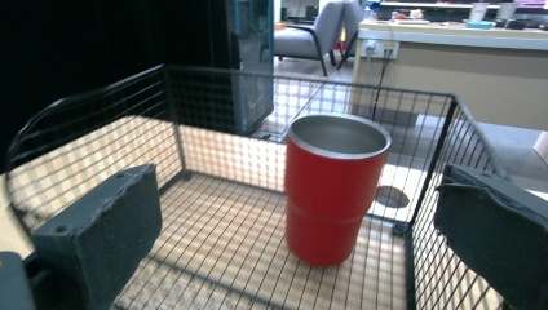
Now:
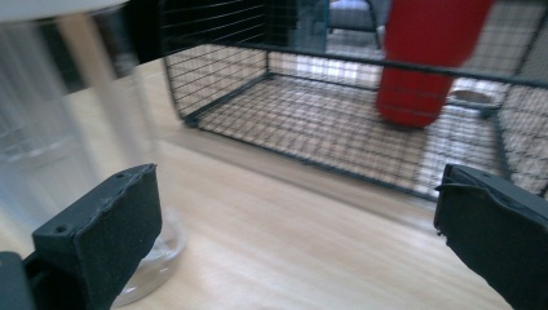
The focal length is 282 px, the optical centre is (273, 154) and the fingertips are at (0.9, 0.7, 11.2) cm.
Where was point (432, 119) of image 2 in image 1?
[344, 258]
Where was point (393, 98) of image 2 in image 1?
[301, 245]
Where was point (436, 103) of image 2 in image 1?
[344, 249]
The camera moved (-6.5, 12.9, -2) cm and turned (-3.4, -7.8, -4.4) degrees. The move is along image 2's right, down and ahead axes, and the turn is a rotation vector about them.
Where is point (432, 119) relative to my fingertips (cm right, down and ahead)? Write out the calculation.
Match in image 1: (344, 258)
Lens distortion: small
With the camera's turn undone = (344, 258) rotated by (3.4, 7.8, 4.4) degrees = (377, 250)
Disparity in y = 250 - 119 = 131 px
Pixels from centre = 250 - 154 = 96 px
Depth = (focal length * move down - pixels from centre * move ahead) / disparity = (282 * 12.9 - 96 * (-2)) / 131 = (3637.8 - (-192)) / 131 = 3829.8 / 131 = 29.2 cm
Right of the camera ~ 16.6 cm
Down from the camera ~ -3.7 cm
Offset = (right, down, depth) - fingertips = (16.6, -3.7, 29.2) - (0.9, 0.7, 11.2) = (15.7, -4.4, 18.0) cm
If I closed now, would that point be between the fingertips? no
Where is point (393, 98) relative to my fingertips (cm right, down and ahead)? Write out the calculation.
Match in image 1: (301, 245)
Lens distortion: small
With the camera's turn undone = (301, 245) rotated by (3.4, 7.8, 4.4) degrees = (333, 232)
Disparity in y = 232 - 98 = 134 px
Pixels from centre = 232 - 154 = 78 px
Depth = (focal length * move down - pixels from centre * move ahead) / disparity = (282 * 12.9 - 78 * (-2)) / 134 = (3637.8 - (-156)) / 134 = 3793.8 / 134 = 28.3 cm
Right of the camera = (x - centre x) * depth / focal length = (393 - 273) * 28.3 / 282 = 12.0 cm
Down from the camera = (y - centre y) * depth / focal length = (98 - 154) * 28.3 / 282 = -5.6 cm
Offset = (right, down, depth) - fingertips = (12.0, -5.6, 28.3) - (0.9, 0.7, 11.2) = (11.1, -6.3, 17.1) cm
If I closed now, would that point be between the fingertips? no
